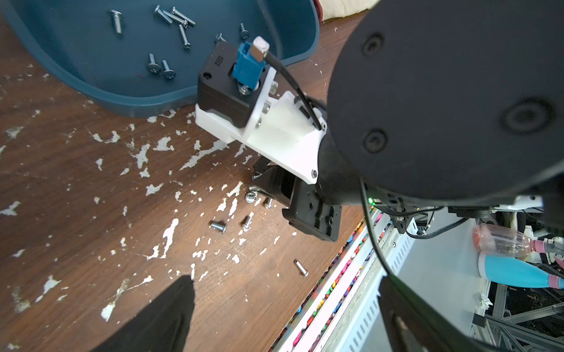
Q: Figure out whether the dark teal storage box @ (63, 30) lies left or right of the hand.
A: left
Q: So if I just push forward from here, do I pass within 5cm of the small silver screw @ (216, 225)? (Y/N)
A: N.
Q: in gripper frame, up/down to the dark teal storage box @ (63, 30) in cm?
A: up 11.3
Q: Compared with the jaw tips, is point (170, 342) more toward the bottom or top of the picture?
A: Bottom.
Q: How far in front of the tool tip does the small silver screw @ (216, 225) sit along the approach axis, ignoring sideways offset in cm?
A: 9.9
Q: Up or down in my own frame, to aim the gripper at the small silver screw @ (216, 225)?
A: down
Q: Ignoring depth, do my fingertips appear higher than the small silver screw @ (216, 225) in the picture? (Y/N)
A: N.
